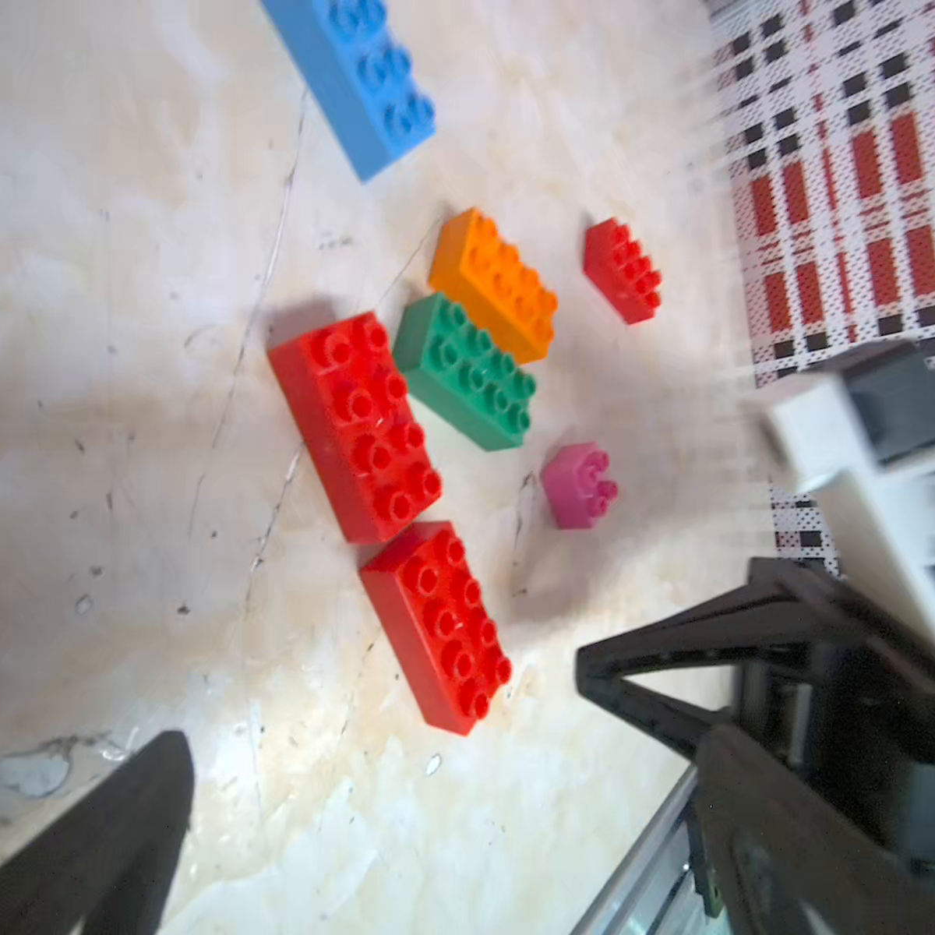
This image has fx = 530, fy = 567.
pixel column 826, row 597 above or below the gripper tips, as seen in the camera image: above
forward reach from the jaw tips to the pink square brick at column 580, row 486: 16.2cm
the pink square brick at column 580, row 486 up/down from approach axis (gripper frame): 3.8cm down
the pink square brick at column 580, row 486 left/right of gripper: right
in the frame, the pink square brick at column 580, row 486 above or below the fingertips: above
